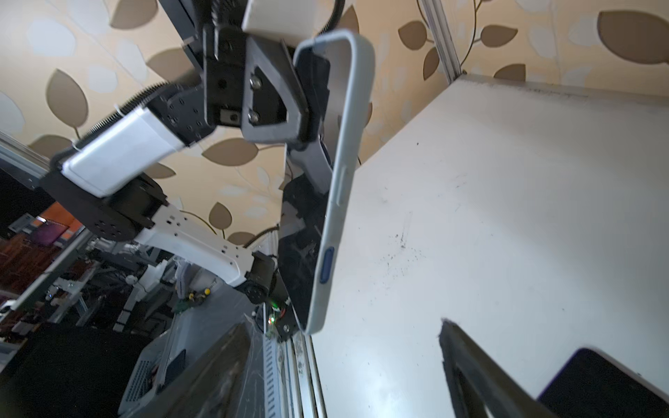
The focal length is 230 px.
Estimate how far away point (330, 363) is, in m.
0.438
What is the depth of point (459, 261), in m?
0.406
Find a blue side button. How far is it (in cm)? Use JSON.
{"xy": [326, 270], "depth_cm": 14.1}
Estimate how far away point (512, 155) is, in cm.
46.7
